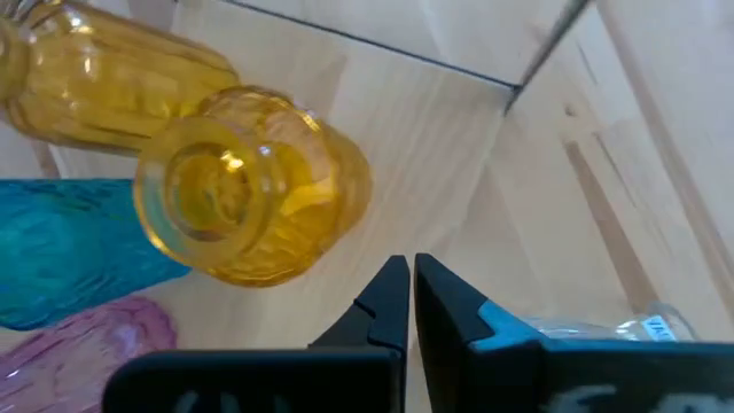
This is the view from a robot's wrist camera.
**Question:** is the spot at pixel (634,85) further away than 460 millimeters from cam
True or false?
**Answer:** False

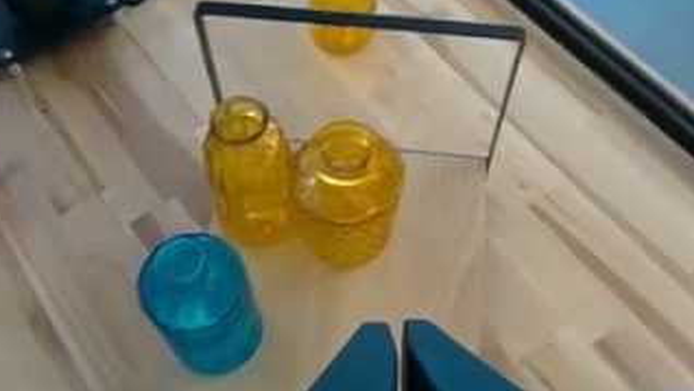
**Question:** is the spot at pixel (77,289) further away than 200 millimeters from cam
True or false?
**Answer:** True

